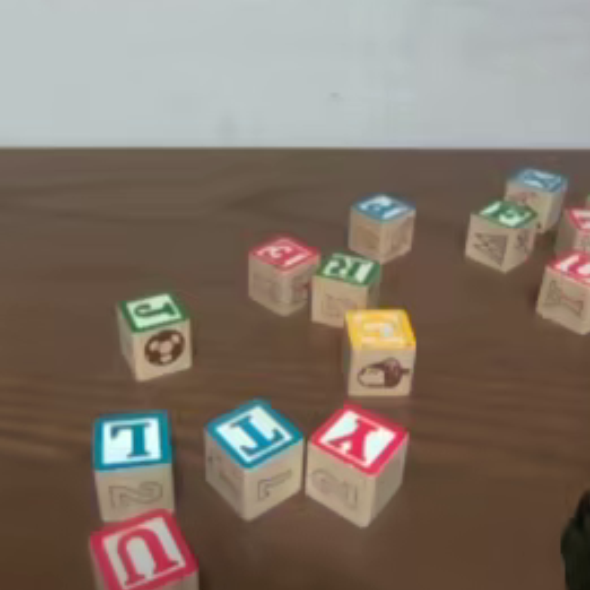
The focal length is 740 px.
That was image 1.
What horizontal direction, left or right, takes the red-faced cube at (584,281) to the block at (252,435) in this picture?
left
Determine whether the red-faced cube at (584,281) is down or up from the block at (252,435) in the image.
up
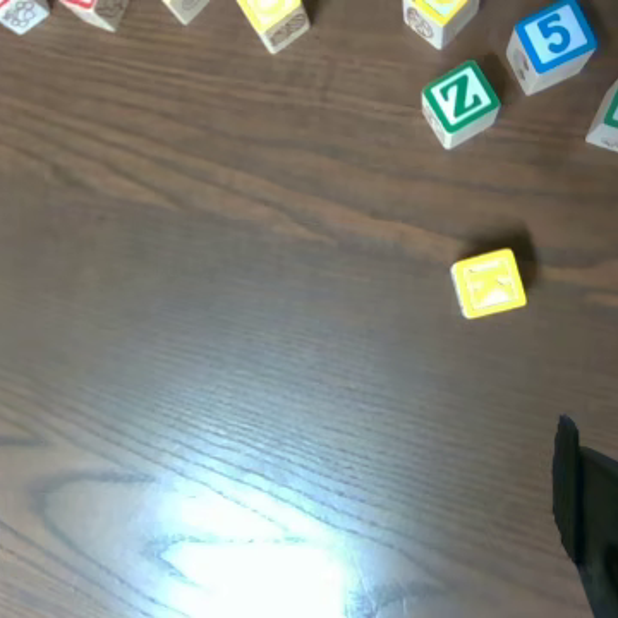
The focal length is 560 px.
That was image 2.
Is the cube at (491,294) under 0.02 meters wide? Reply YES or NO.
NO.
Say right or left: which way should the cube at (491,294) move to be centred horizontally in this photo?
left
